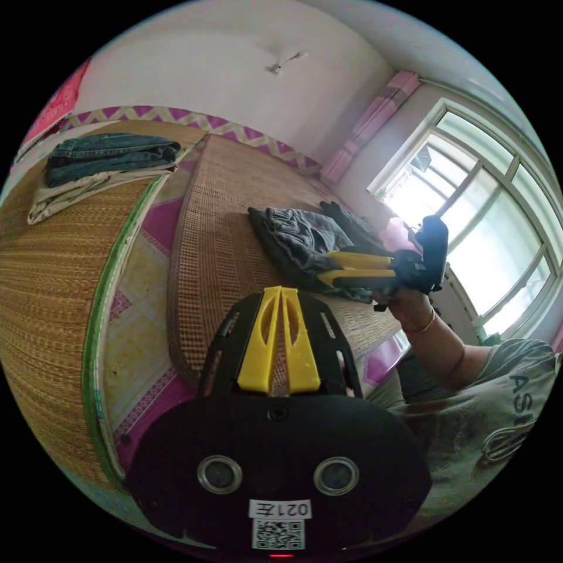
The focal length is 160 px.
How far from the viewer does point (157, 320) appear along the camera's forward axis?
7.44 inches

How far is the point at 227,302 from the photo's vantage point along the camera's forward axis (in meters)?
0.254

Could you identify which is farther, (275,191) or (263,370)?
(275,191)

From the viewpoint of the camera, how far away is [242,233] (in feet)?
1.256

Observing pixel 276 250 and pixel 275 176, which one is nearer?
pixel 276 250

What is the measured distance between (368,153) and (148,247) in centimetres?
236.4

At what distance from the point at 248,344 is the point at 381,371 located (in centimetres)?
43.4

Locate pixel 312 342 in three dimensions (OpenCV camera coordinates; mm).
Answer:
(14, 28, 79)

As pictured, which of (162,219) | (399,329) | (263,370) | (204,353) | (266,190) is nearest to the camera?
(263,370)

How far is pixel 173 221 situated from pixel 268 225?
21.9cm

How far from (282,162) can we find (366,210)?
1.090 meters

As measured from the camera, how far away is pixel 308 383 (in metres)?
0.061

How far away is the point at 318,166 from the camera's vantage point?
1.955m

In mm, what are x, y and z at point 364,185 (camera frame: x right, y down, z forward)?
(943, -1207, 1616)

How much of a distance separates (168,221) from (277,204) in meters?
0.438

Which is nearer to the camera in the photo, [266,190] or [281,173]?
[266,190]

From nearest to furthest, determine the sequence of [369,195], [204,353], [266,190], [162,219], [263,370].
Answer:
[263,370]
[204,353]
[162,219]
[266,190]
[369,195]

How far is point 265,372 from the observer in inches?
2.59

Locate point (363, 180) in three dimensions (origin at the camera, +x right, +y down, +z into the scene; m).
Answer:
(0.945, -1.275, 1.613)

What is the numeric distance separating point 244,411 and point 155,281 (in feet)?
0.865

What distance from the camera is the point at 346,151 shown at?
5.157 feet

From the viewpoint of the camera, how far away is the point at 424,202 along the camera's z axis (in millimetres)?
1342

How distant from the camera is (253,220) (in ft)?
1.371
